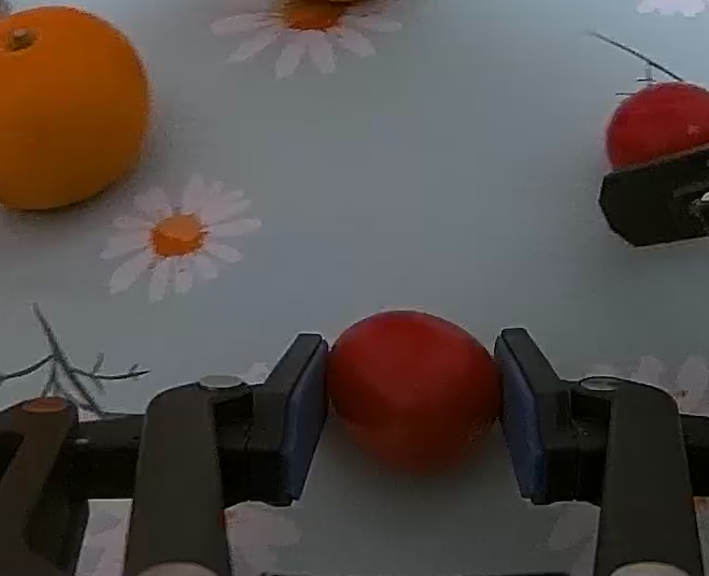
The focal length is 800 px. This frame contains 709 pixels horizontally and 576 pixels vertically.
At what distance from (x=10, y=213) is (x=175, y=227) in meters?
0.051

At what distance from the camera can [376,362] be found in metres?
0.141

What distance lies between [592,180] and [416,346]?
3.38 inches

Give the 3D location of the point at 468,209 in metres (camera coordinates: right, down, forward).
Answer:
(0.028, -0.019, 0.197)

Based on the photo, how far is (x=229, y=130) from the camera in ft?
0.727

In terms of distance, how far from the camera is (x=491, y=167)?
0.674 ft

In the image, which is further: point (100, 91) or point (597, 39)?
point (597, 39)

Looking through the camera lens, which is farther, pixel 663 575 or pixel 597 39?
pixel 597 39

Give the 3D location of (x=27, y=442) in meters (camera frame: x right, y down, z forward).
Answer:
(-0.039, 0.019, 0.090)

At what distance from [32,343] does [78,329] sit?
0.012 meters

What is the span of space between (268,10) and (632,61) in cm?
12.0

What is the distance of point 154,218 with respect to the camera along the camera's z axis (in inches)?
7.99

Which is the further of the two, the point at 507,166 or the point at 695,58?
the point at 695,58

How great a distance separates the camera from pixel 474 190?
7.92 inches

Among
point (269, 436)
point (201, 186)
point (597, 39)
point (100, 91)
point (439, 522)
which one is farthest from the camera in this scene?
point (597, 39)

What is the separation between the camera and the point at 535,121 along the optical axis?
0.214 m

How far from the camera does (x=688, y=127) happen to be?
173 mm

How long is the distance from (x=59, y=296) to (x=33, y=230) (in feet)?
0.081

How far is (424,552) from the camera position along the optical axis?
5.82 inches

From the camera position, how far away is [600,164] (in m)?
0.202

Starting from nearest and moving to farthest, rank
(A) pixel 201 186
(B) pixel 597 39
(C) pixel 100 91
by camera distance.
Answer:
1. (C) pixel 100 91
2. (A) pixel 201 186
3. (B) pixel 597 39

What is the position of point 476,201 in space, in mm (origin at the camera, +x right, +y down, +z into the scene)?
(30, -22, 199)
